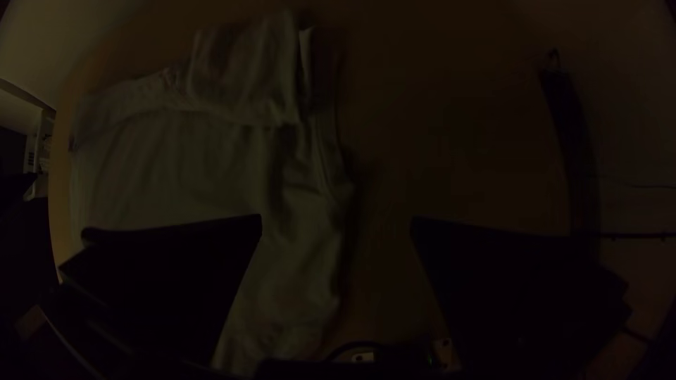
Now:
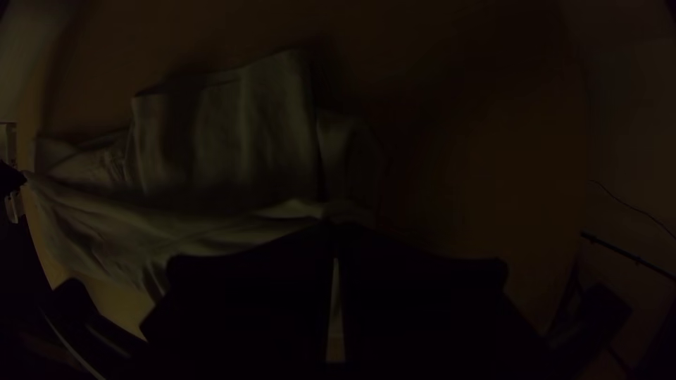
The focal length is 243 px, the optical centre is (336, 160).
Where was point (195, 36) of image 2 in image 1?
[241, 14]
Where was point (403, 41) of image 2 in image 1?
[355, 7]
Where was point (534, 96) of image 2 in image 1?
[456, 28]
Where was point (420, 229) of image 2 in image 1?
[374, 101]
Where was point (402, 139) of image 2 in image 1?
[355, 49]
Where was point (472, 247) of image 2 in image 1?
[425, 121]
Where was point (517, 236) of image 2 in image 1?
[472, 121]
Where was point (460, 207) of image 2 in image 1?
[404, 88]
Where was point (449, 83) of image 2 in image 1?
[385, 23]
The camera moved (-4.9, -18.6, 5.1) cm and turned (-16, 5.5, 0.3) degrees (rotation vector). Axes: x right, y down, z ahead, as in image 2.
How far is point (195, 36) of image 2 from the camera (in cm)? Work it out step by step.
Match in image 1: (241, 14)
Lens distortion: too large to triangulate
Depth by eye ≈ 15.9 cm
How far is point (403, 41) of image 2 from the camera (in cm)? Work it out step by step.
Match in image 1: (355, 7)
Lens distortion: too large to triangulate
Depth by eye ≈ 16.2 cm
